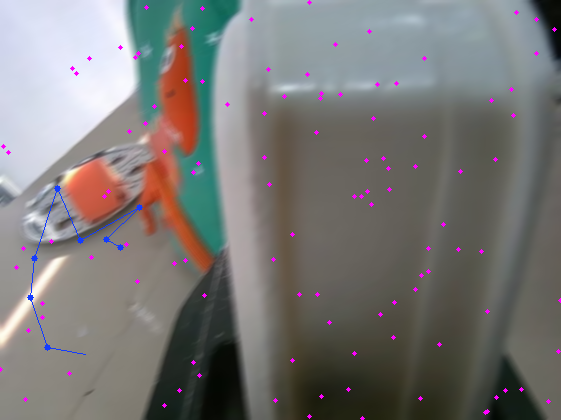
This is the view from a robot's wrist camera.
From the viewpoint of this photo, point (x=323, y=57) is 2.0 in away.
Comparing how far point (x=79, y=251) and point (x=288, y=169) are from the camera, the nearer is point (x=288, y=169).
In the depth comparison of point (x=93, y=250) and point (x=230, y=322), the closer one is point (x=230, y=322).
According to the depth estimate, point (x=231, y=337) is 2.4 in from the camera.
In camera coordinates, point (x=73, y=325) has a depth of 14.8 in.
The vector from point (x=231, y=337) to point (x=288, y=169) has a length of 1.3 in.
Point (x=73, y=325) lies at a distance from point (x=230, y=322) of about 15.5 in.
